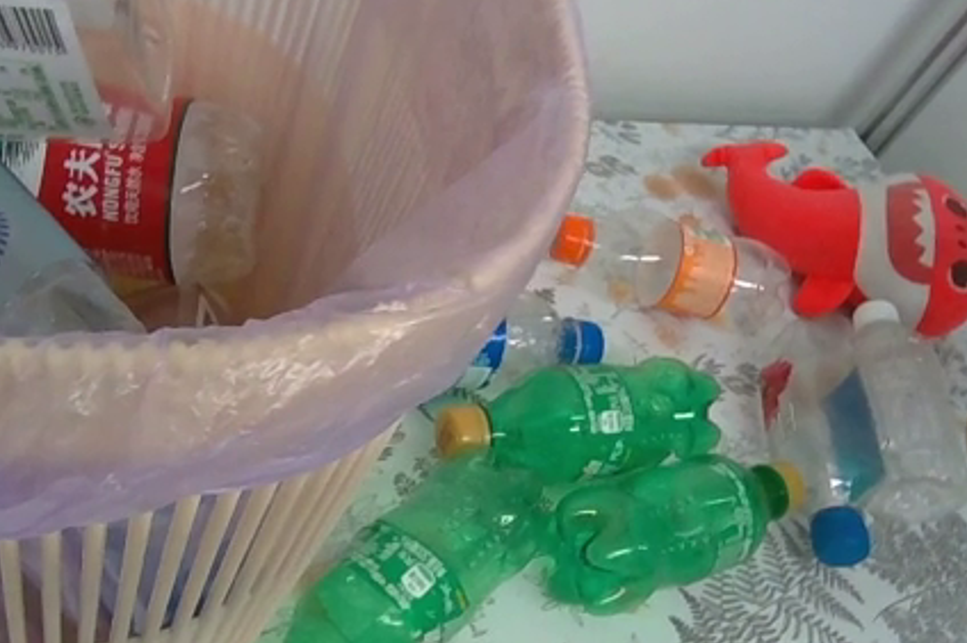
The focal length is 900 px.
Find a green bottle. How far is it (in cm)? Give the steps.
Pixel: (571, 422)
Opposite edges: (574, 368), (584, 477)
Size in the image = √((584 - 574)² + (477 - 368)²) = 109 px
Actual size ≈ 5.5 cm
Distance from the camera = focal length × actual size / size in the image = 900 × 5.5 / 109 = 45.4 cm
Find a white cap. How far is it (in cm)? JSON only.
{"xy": [874, 313], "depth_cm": 62.8}
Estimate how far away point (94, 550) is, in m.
0.135
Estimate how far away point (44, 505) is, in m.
0.093
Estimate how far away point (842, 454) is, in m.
0.547
